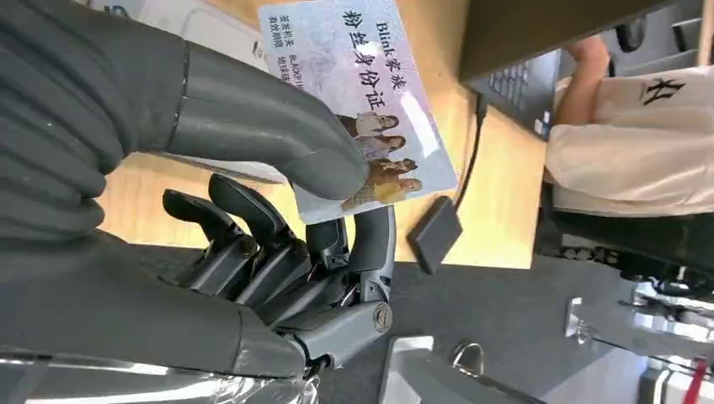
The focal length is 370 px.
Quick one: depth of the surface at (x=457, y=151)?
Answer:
43.9 centimeters
